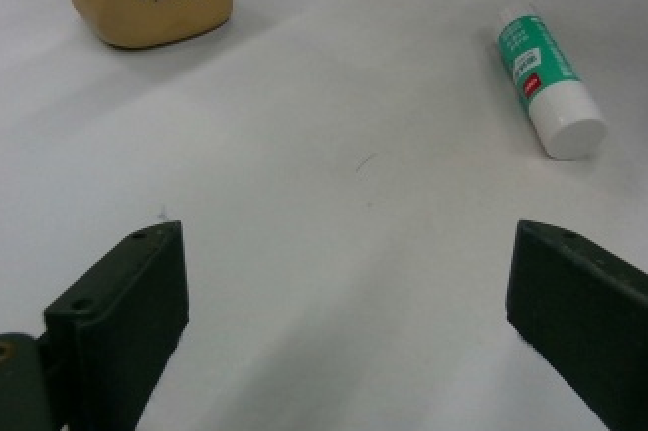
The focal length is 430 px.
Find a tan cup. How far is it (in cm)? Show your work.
Position in the image: (142, 10)
Endpoints: (80, 11), (229, 11)
Apparent size = 229 - 80 = 149 px
Actual size ≈ 7.6 cm
Depth = focal length * actual size / apparent size = 430 * 7.6 / 149 = 21.9 cm
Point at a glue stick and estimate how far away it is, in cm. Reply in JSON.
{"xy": [563, 112], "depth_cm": 18.8}
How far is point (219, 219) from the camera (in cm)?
16.9
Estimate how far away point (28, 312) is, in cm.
14.2
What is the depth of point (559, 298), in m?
0.08
